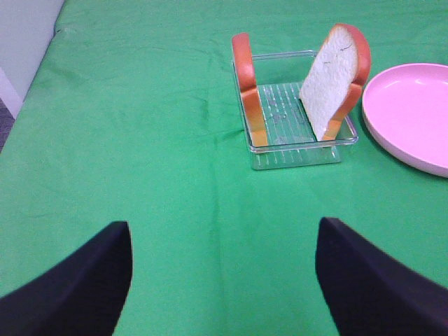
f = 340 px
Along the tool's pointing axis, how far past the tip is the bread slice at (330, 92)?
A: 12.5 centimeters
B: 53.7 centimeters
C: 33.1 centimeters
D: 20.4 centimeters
C
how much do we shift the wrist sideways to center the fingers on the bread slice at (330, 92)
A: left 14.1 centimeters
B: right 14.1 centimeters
B
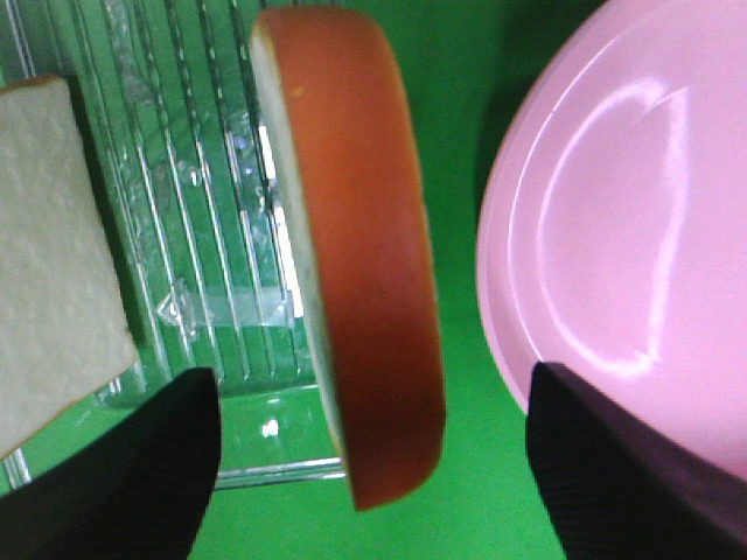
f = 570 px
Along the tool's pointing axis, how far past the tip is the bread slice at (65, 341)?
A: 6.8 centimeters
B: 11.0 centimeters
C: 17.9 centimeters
A
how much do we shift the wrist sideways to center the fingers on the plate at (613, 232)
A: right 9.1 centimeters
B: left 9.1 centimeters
A
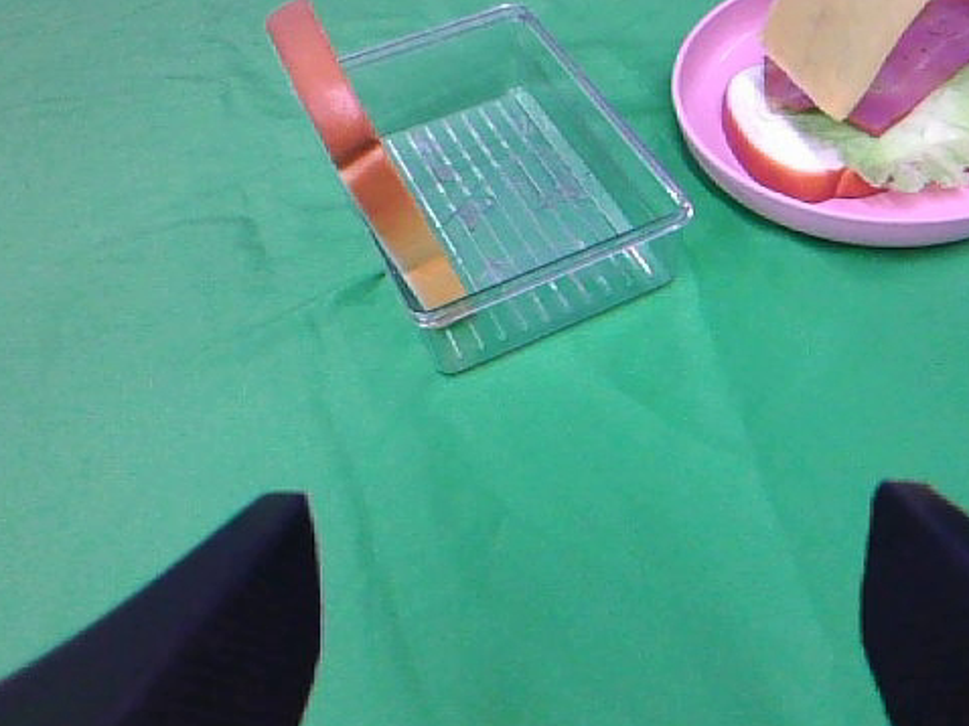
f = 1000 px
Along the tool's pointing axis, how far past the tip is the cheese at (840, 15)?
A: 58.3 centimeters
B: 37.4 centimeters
B
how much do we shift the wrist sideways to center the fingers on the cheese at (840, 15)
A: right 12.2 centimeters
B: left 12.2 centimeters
A
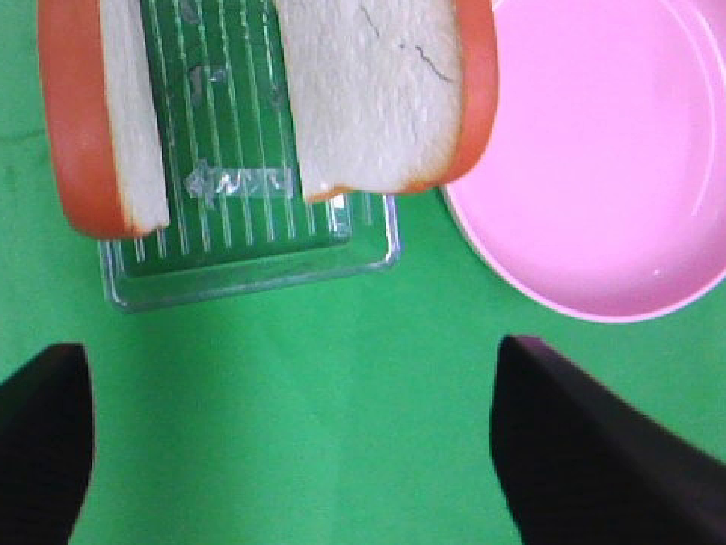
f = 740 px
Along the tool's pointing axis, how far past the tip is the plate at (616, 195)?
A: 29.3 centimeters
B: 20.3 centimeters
A
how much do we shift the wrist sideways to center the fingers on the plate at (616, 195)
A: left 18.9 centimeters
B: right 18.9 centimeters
B
